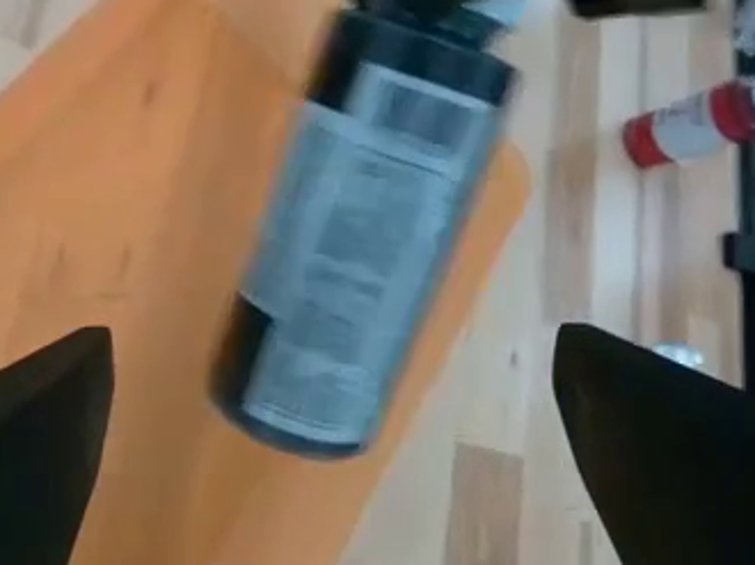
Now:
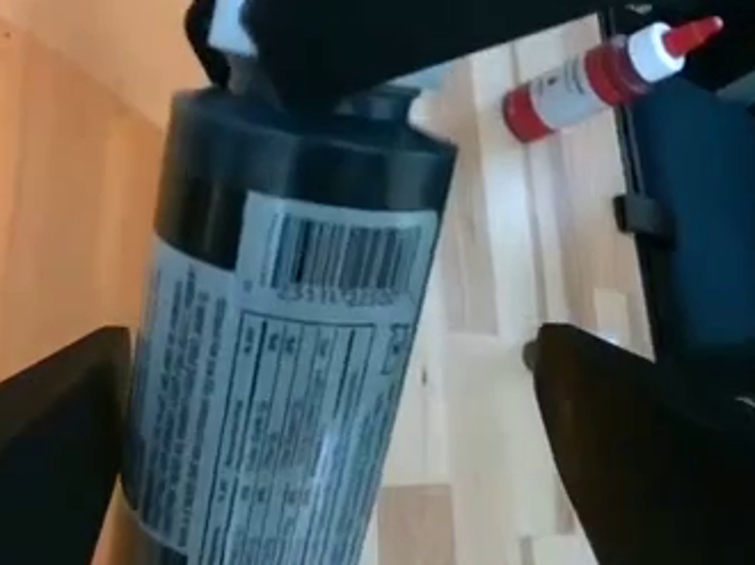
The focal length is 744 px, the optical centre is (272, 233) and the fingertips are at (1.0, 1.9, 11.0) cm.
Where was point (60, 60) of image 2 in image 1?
[241, 33]
